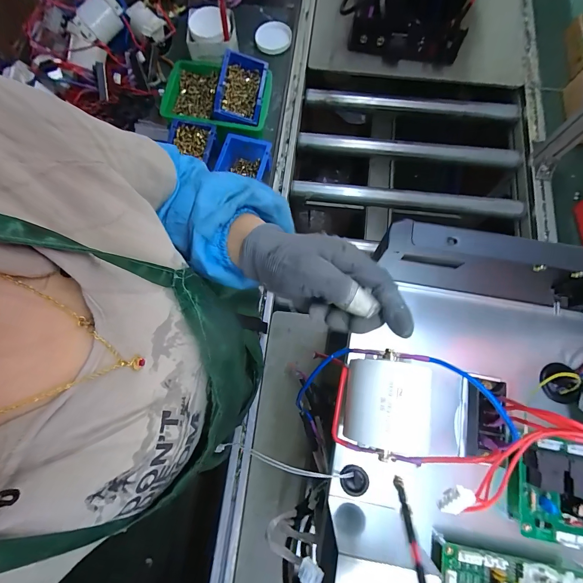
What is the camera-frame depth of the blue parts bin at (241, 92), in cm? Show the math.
Opposite edges: (246, 54), (234, 122)
Real size across the view ≈ 16.2 cm
Apparent size = √((246 − 234)² + (122 − 54)²) = 69 px
Focal length ≈ 310 px
Depth = focal length × real size / apparent size = 310 × 16.2 / 69 = 72.8 cm
